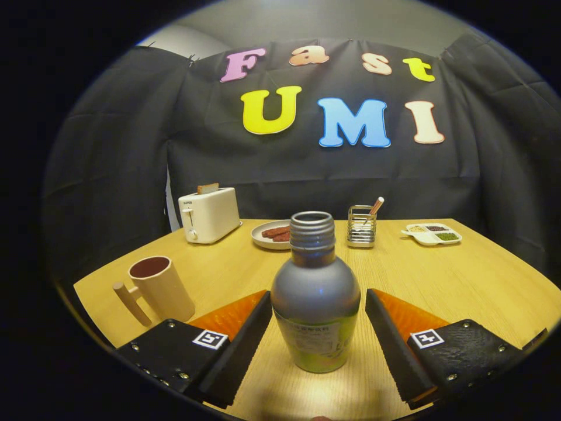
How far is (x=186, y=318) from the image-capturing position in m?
0.230

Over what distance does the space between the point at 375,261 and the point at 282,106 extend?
2.723ft

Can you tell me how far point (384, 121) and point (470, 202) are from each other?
572 mm

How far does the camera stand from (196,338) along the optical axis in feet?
0.229

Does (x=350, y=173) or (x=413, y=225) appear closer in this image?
(x=413, y=225)

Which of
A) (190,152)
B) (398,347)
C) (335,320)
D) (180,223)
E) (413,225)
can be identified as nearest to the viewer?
(398,347)

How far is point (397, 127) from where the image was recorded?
638 mm

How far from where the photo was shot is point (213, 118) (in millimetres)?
882

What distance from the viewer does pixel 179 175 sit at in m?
1.009

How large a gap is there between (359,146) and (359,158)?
5.9 centimetres

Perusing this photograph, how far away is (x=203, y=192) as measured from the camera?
590 mm

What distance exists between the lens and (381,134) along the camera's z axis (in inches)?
26.23

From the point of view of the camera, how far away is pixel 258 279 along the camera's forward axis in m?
0.334

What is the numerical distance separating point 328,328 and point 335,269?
4.6 centimetres

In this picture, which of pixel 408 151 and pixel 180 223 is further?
pixel 180 223

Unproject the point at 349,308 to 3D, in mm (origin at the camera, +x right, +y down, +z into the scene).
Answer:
(39, 70, 98)

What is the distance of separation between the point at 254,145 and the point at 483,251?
0.964 m

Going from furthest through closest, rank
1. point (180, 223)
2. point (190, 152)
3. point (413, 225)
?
point (180, 223) → point (190, 152) → point (413, 225)

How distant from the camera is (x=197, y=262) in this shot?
0.431 metres

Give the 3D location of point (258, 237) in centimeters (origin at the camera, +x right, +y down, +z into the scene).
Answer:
(-6.6, 8.6, 54.1)

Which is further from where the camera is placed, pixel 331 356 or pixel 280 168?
pixel 280 168

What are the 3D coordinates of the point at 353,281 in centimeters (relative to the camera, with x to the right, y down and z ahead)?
(4.5, 5.3, 10.8)

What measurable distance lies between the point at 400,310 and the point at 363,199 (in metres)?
0.708
